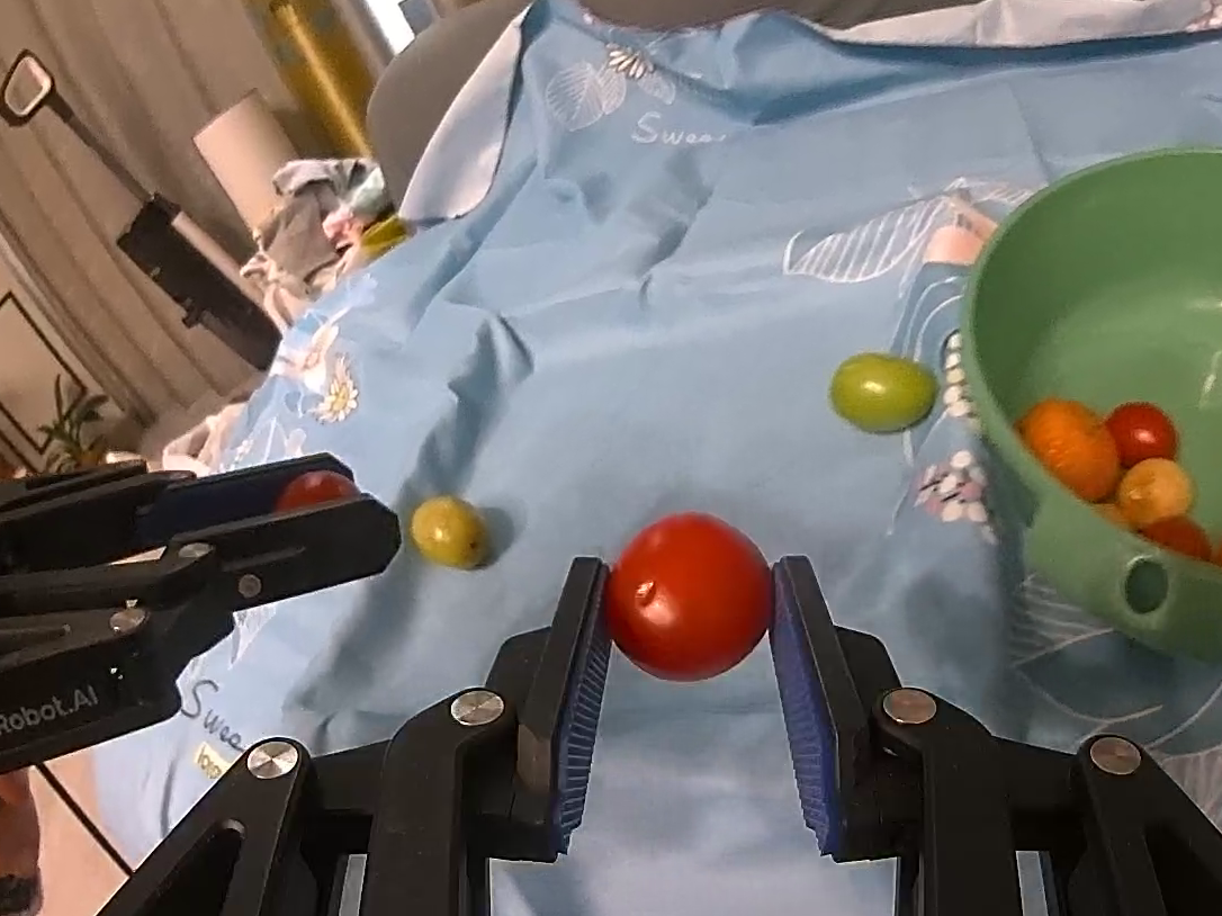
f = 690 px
Q: At what distance from the camera does the bright red tomato near (691, 593) appear (centimeters)? Leave out the unit.
A: 10.6
Q: Which lies at a shorter distance from the camera: the green bowl near (1215, 253) or the blue floral cloth near (679, 223)?
A: green bowl
Q: Measure how far the bright red tomato near (691, 593) and the blue floral cloth near (679, 223) are from each other. Measure in centimeters. Leave out the unit.
A: 38.7
Q: Ignore everything else; how wide is the bright red tomato near (691, 593) (centimeters)? Leave out the unit.
A: 2.7
Q: How much is the distance from the green bowl near (1215, 253) to the green fruit near (878, 391) (centimeters)? Leave out the unit.
A: 16.6
